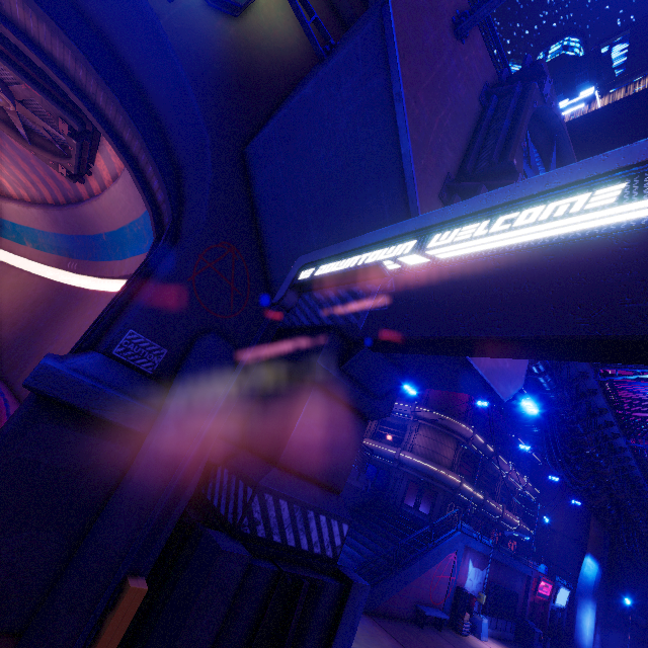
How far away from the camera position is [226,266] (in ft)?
27.4

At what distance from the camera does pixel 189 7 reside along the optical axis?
7.98 m

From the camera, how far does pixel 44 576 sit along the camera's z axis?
5629 mm

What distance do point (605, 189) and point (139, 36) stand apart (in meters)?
10.9

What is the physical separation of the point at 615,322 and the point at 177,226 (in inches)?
424

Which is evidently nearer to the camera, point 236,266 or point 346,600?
point 346,600

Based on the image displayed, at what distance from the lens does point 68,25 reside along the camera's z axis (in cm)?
852

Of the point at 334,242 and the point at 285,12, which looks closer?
the point at 334,242

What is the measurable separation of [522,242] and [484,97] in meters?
5.87

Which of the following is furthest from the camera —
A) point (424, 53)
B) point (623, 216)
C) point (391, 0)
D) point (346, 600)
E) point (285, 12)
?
point (285, 12)

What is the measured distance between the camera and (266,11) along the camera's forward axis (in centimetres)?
938

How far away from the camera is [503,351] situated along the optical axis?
7.45 ft

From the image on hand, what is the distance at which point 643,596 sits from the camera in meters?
32.3

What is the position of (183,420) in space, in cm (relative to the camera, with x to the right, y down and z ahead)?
(-269, 186, 622)

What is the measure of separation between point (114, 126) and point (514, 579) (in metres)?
35.9

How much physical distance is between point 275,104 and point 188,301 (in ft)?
20.9

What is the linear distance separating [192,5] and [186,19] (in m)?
0.47

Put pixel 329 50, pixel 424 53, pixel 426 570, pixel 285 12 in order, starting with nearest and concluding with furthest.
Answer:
pixel 424 53, pixel 329 50, pixel 285 12, pixel 426 570

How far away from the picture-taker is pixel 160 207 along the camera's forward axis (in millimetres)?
11477

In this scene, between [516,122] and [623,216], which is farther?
[516,122]

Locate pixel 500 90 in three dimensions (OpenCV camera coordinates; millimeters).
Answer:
(3562, -4705, 6531)

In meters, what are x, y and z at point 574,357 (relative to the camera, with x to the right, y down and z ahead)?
(1.54, 0.21, 1.99)

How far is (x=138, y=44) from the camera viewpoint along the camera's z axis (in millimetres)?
8383
